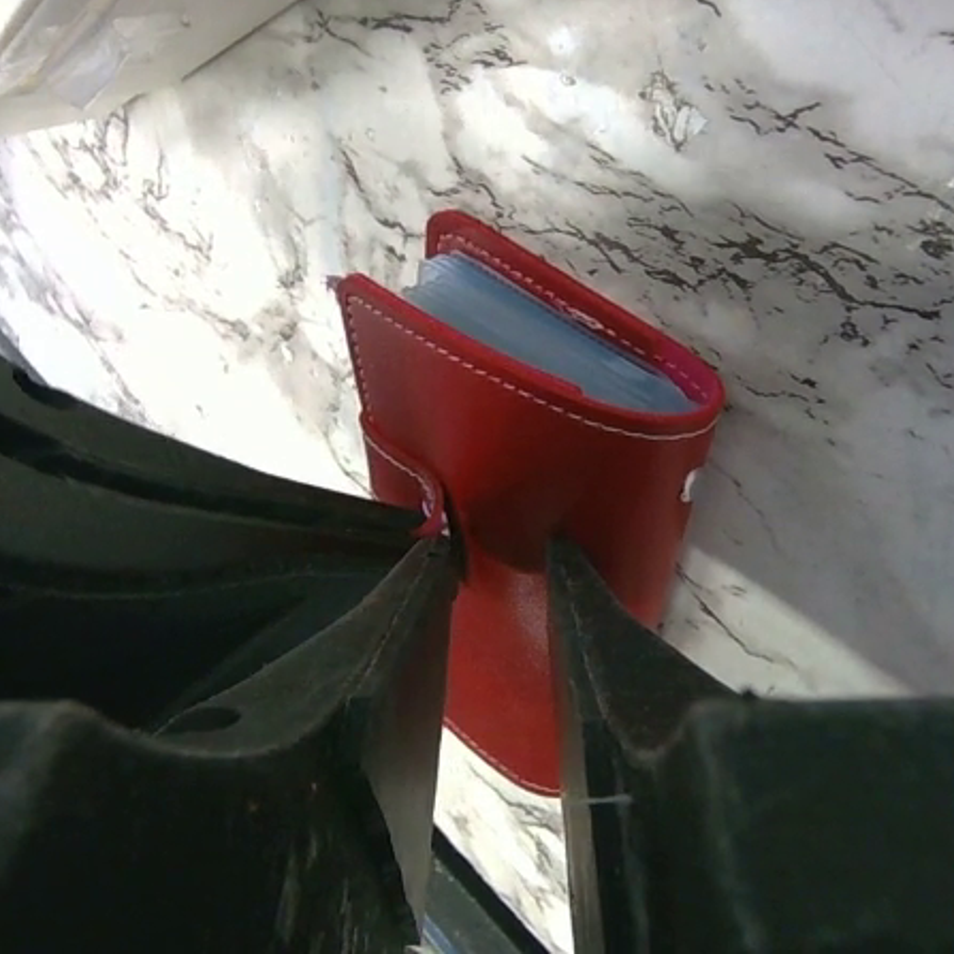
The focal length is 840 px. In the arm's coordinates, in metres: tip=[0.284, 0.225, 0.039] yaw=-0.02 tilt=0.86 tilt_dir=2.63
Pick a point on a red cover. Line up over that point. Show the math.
Red cover: at (532, 462)
Where the gripper would land: (516, 547)
Gap right in the image ≈ 0.004 m
Gap up in the image ≈ 0.019 m
Image right, in the arm's axes = (cos(yaw), sin(yaw)) = (cos(-0.02), sin(-0.02)) = (1.000, -0.020)
Image up, in the arm's axes = (-sin(yaw), cos(yaw)) = (0.020, 1.000)
Move = gap right × image right + gap up × image up = 0.004 × (1.000, -0.020) + 0.019 × (0.020, 1.000) = (0.004, 0.019) m
Goal = tip + move = (0.284, 0.225) + (0.004, 0.019) = (0.288, 0.244) m
Length of the move = √(0.004² + 0.019²) = 0.019 m
Lined up before moving (within 0.02 m)? 0.019 < 0.02, so yes
